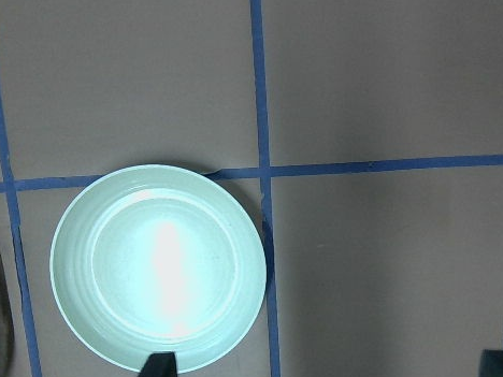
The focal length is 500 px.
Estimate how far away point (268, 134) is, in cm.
46.5
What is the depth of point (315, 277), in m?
0.492
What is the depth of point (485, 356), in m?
0.144
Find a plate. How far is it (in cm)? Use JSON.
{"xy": [157, 266], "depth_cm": 48.0}
